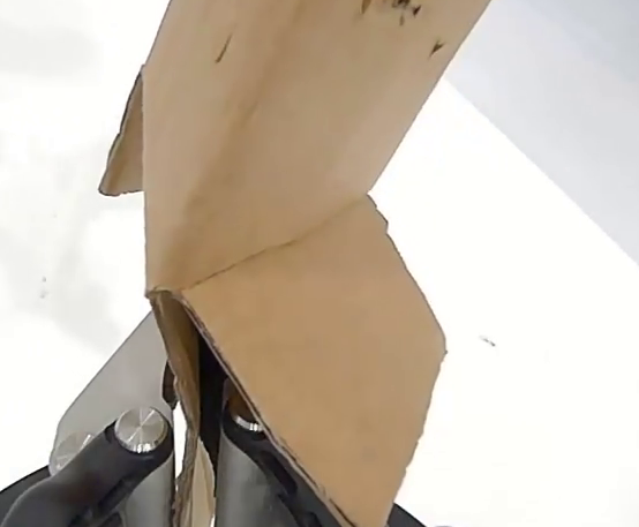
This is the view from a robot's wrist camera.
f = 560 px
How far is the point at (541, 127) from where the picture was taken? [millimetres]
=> 1588 millimetres
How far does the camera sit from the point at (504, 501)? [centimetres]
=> 31.1 centimetres
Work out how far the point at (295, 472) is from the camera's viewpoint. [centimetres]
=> 8.3 centimetres
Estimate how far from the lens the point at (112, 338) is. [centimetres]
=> 28.4 centimetres
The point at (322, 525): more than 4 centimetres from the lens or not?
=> Yes
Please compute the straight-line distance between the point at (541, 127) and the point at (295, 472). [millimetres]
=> 1655 millimetres
